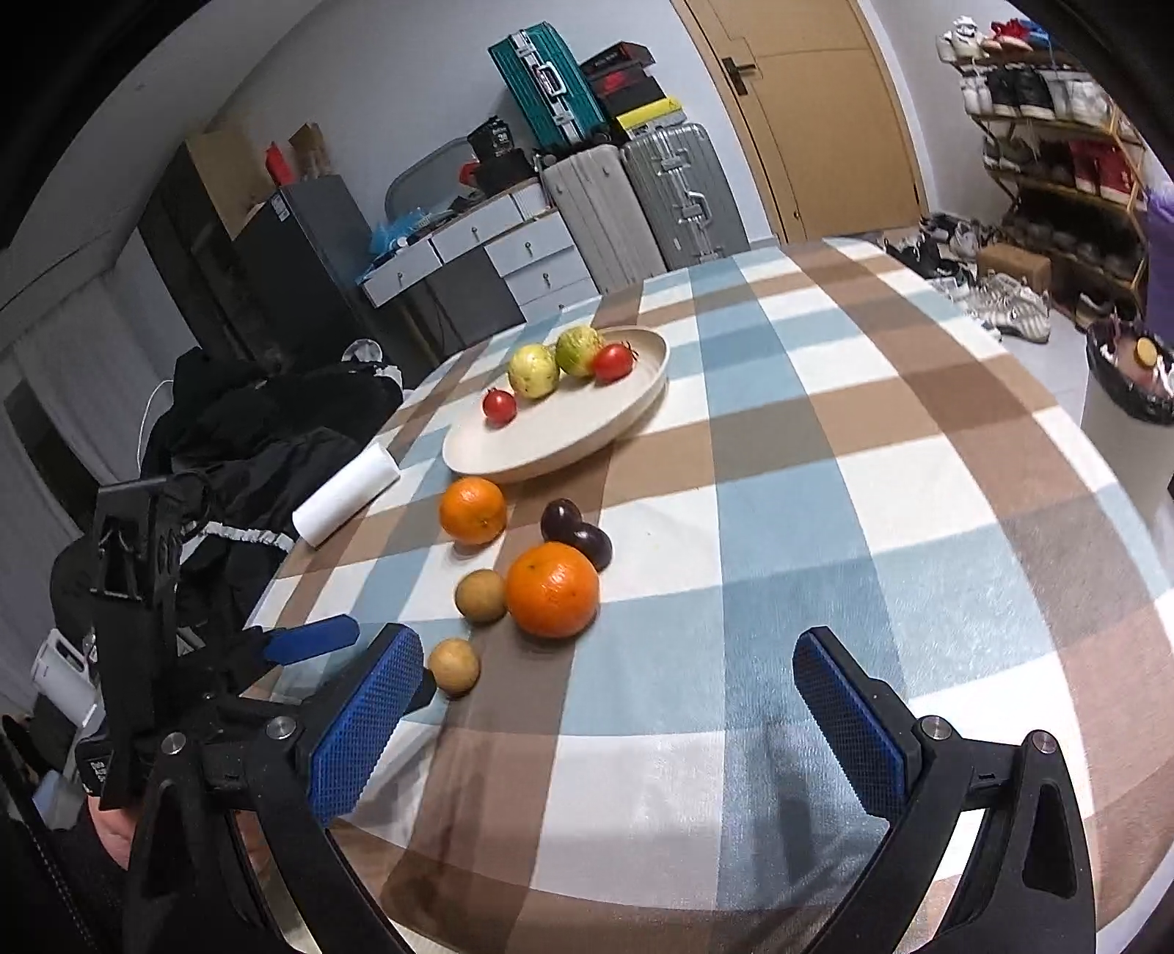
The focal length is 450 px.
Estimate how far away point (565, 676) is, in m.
0.184
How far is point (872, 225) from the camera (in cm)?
170.9
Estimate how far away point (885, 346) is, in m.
0.258
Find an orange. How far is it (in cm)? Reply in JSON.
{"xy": [552, 584], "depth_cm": 18.0}
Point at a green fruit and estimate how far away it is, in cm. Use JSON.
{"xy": [580, 343], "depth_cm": 35.7}
